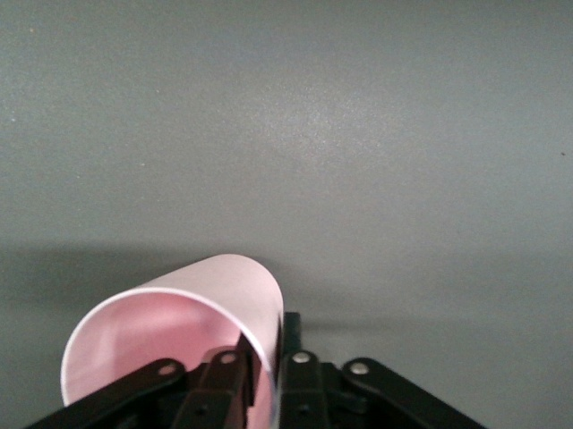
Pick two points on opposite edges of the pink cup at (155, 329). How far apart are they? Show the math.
True span ≈ 7.3 cm
Endpoints: (82, 320), (276, 346)
Apparent span = √((276 - 82)² + (346 - 320)²) = 196 px
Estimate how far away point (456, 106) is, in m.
0.220
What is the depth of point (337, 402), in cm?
10.6
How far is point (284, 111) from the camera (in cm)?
20.3
